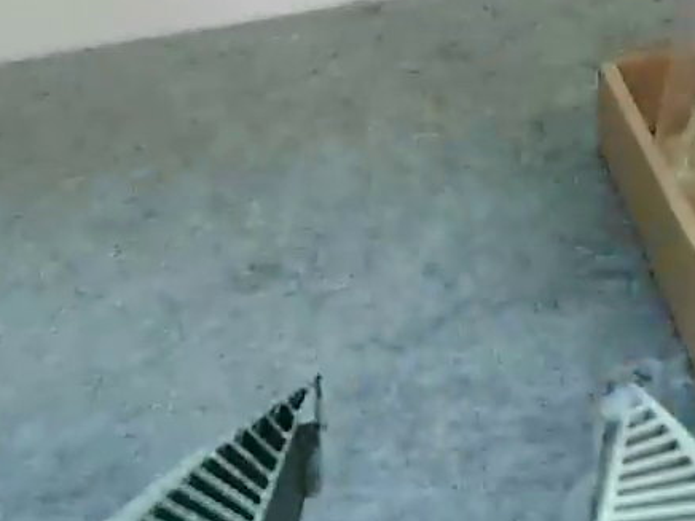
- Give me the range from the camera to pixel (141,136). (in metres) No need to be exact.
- 0.38 metres
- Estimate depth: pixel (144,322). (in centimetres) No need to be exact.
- 29 centimetres
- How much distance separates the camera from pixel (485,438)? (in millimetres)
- 235 millimetres
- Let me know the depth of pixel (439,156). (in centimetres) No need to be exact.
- 33 centimetres
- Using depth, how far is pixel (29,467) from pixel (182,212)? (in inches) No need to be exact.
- 5 inches
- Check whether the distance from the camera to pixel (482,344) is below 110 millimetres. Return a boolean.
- False
